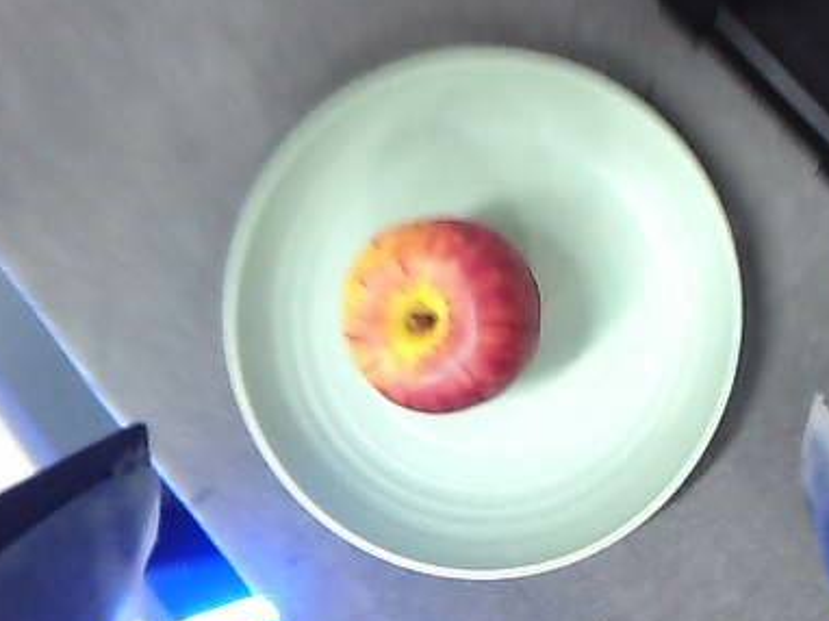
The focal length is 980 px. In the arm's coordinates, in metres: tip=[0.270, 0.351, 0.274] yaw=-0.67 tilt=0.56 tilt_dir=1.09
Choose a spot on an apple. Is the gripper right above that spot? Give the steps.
Apple: pixel (439, 318)
Going straight down, the gripper lands at: (557, 446)
Error right in the image ≈ -0.038 m
Error up in the image ≈ 0.043 m
Image right, in the arm's axes = (cos(yaw), sin(yaw)) = (cos(-0.67), sin(-0.67)) = (0.784, -0.621)
Image up, in the arm's axes = (-sin(yaw), cos(yaw)) = (0.621, 0.784)
Move = error right × image right + error up × image up = -0.038 × (0.784, -0.621) + 0.043 × (0.621, 0.784) = (-0.003, 0.057) m
New position = tip + move = (0.270, 0.351) + (-0.003, 0.057) = (0.267, 0.408) m
Distance to move = √((-0.003)² + 0.057²) = 0.057 m
Lined up (within 0.02 m)? 0.057 ≥ 0.02, so no
